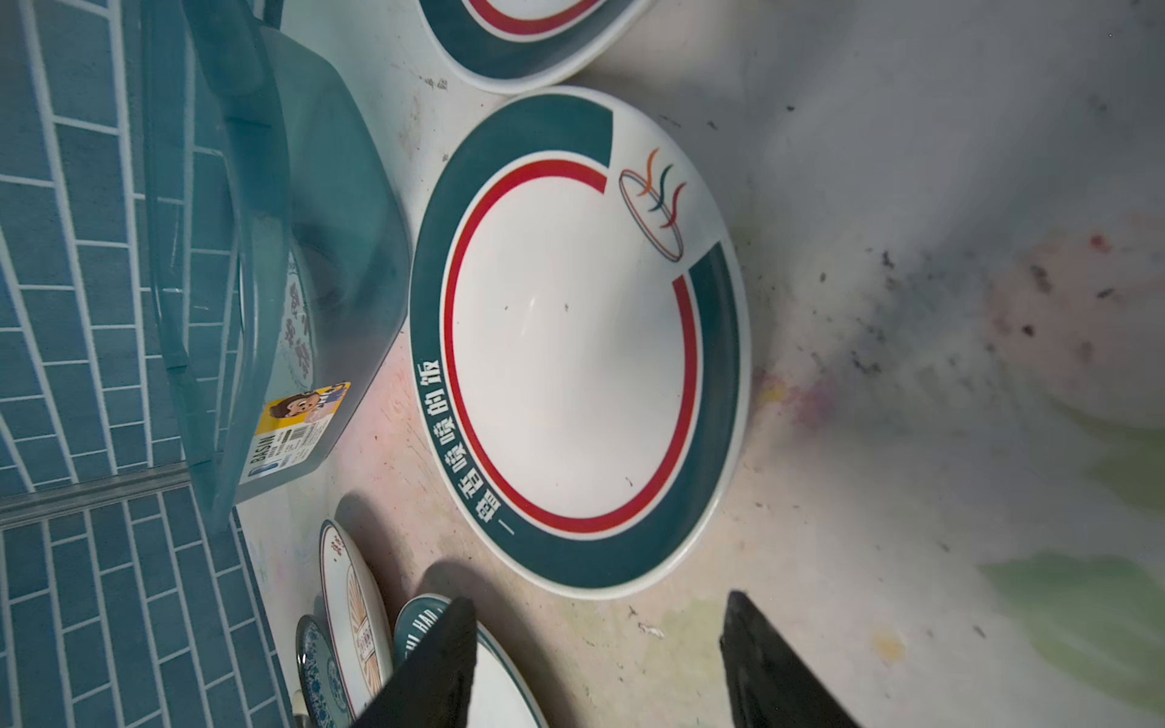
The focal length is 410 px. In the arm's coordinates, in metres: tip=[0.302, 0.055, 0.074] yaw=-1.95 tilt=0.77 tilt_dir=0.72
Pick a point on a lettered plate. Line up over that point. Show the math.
Lettered plate: at (503, 706)
Spot straight below the gripper: (683, 532)
Offset right in the image ≈ -0.120 m
Offset up in the image ≈ -0.152 m
Image right, in the arm's axes = (cos(yaw), sin(yaw)) = (cos(-1.95), sin(-1.95)) = (-0.370, -0.929)
Image up, in the arm's axes = (-sin(yaw), cos(yaw)) = (0.929, -0.370)
Move = offset right × image right + offset up × image up = -0.120 × (-0.370, -0.929) + (-0.152) × (0.929, -0.370) = (-0.097, 0.168) m
Goal = tip + move = (0.302, 0.055) + (-0.097, 0.168) = (0.205, 0.223) m
Length of the move = √((-0.097)² + 0.168²) = 0.194 m
Lined up before moving (within 0.02 m)? 0.194 ≥ 0.02, so no
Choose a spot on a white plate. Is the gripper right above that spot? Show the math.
White plate: at (358, 673)
Spot straight below the gripper: (683, 532)
Offset right in the image ≈ -0.320 m
Offset up in the image ≈ -0.243 m
Image right, in the arm's axes = (cos(yaw), sin(yaw)) = (cos(-1.95), sin(-1.95)) = (-0.370, -0.929)
Image up, in the arm's axes = (-sin(yaw), cos(yaw)) = (0.929, -0.370)
Move = offset right × image right + offset up × image up = -0.320 × (-0.370, -0.929) + (-0.243) × (0.929, -0.370) = (-0.107, 0.387) m
Goal = tip + move = (0.302, 0.055) + (-0.107, 0.387) = (0.195, 0.442) m
Length of the move = √((-0.107)² + 0.387²) = 0.402 m
Lined up (within 0.02 m)? 0.402 ≥ 0.02, so no
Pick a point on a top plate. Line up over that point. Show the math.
Top plate: at (584, 355)
Spot straight below the gripper: (683, 532)
Offset right in the image ≈ -0.057 m
Offset up in the image ≈ 0.047 m
Image right, in the arm's axes = (cos(yaw), sin(yaw)) = (cos(-1.95), sin(-1.95)) = (-0.370, -0.929)
Image up, in the arm's axes = (-sin(yaw), cos(yaw)) = (0.929, -0.370)
Move = offset right × image right + offset up × image up = -0.057 × (-0.370, -0.929) + 0.047 × (0.929, -0.370) = (0.065, 0.036) m
Goal = tip + move = (0.302, 0.055) + (0.065, 0.036) = (0.367, 0.091) m
Length of the move = √(0.065² + 0.036²) = 0.074 m
Lined up before moving (within 0.02 m)? 0.074 ≥ 0.02, so no
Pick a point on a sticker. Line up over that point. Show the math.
Sticker: at (293, 423)
Spot straight below the gripper: (683, 532)
Offset right in the image ≈ -0.262 m
Offset up in the image ≈ -0.004 m
Image right, in the arm's axes = (cos(yaw), sin(yaw)) = (cos(-1.95), sin(-1.95)) = (-0.370, -0.929)
Image up, in the arm's axes = (-sin(yaw), cos(yaw)) = (0.929, -0.370)
Move = offset right × image right + offset up × image up = -0.262 × (-0.370, -0.929) + (-0.004) × (0.929, -0.370) = (0.093, 0.245) m
Goal = tip + move = (0.302, 0.055) + (0.093, 0.245) = (0.395, 0.300) m
Length of the move = √(0.093² + 0.245²) = 0.262 m
Lined up before moving (within 0.02 m)? 0.262 ≥ 0.02, so no
